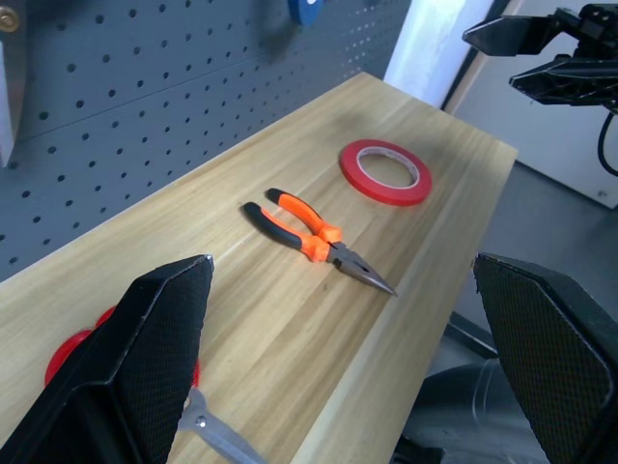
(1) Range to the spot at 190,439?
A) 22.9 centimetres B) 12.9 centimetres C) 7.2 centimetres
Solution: A) 22.9 centimetres
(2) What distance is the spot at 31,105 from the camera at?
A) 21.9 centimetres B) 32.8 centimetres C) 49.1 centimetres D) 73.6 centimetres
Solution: A) 21.9 centimetres
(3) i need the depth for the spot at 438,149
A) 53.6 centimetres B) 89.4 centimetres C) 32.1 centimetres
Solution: A) 53.6 centimetres
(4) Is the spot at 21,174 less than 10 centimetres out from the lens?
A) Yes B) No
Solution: B) No
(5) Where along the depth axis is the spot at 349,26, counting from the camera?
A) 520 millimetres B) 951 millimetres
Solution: A) 520 millimetres
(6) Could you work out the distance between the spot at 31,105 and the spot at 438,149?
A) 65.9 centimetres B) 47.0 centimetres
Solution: B) 47.0 centimetres
